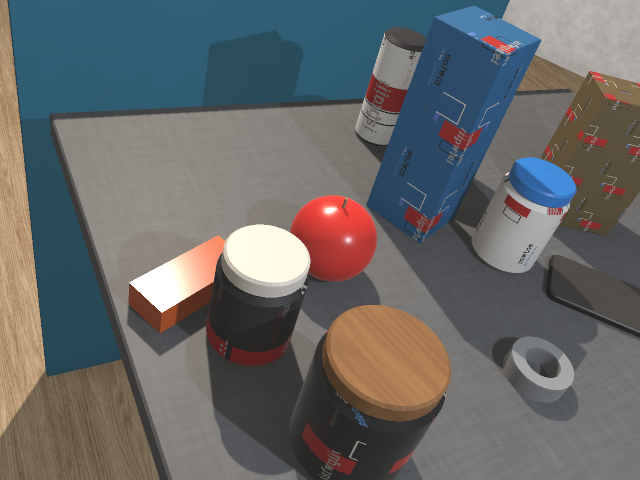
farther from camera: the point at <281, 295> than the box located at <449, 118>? no
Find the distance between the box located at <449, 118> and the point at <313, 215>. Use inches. about 6.1 inches
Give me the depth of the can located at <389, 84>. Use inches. about 27.7 inches
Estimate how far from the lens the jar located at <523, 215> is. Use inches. about 23.0 inches
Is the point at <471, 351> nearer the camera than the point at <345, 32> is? yes
